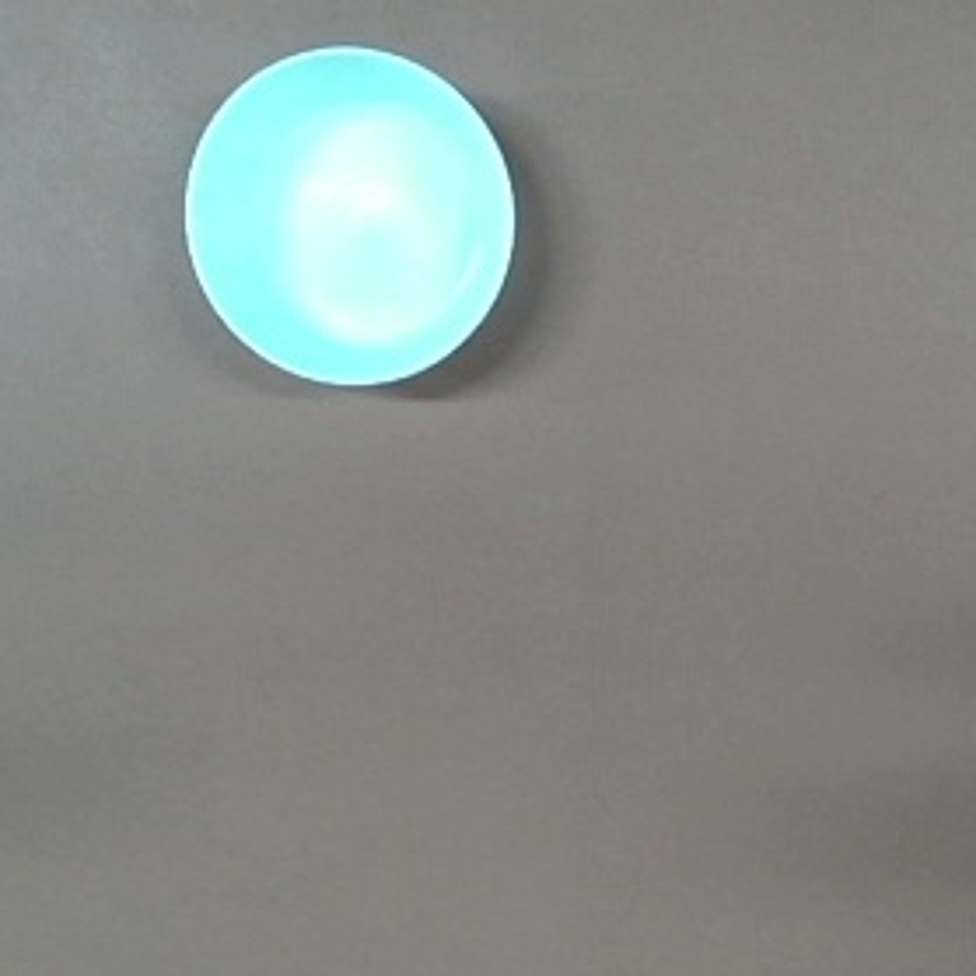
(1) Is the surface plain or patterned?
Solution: Plain, no clear pattern
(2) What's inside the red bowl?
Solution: The bowl is light blue, not red, and it looks empty.
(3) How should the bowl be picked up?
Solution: Grip it gently by the rim, with one finger inside and one outside, and keep it level while lifting.
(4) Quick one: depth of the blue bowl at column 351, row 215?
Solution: Close to 526 millimeters.
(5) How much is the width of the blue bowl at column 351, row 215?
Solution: Roughly 123 millimeters.
